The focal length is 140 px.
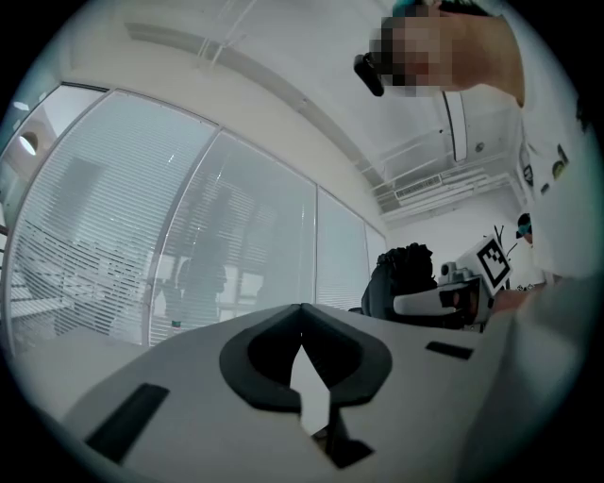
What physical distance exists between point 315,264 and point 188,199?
1070 millimetres

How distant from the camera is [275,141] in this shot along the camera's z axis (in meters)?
1.29

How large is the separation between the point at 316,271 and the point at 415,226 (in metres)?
2.98

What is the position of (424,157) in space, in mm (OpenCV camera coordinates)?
(2337, -1584, 1990)

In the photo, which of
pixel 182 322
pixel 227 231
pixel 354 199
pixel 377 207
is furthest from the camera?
pixel 377 207

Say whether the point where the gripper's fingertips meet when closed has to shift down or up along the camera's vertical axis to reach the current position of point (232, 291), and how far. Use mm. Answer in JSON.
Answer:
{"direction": "down", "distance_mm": 252}

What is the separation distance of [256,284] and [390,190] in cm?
348.7

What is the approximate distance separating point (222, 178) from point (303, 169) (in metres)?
0.90

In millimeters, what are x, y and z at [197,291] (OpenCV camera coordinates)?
(-548, 276, 625)

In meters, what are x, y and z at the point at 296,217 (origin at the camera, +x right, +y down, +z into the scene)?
(-0.046, -0.196, 1.242)

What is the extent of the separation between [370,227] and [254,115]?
2356 mm

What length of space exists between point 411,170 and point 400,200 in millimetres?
699

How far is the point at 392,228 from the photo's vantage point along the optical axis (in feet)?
10.23

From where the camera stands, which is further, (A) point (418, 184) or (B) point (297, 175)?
(A) point (418, 184)

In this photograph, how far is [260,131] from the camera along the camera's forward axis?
3.909 feet

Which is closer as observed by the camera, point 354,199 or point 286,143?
point 286,143

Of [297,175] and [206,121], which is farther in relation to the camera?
[297,175]

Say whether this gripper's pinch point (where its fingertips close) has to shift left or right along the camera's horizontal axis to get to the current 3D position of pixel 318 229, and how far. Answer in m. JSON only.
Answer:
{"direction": "right", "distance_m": 0.154}

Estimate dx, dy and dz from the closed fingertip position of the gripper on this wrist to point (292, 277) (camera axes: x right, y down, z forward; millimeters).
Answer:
(-83, 237, 943)

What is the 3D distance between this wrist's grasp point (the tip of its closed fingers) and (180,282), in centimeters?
79.8

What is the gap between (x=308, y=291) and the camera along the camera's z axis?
1117 mm

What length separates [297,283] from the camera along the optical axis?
1.07 metres

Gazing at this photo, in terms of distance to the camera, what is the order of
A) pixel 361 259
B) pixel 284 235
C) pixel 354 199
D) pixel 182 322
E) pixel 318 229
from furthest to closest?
pixel 354 199
pixel 361 259
pixel 318 229
pixel 284 235
pixel 182 322

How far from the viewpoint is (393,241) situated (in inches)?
118.15

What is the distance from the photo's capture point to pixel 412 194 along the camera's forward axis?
7.528 ft

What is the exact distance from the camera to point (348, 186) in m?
2.18

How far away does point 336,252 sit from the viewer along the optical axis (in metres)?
1.50
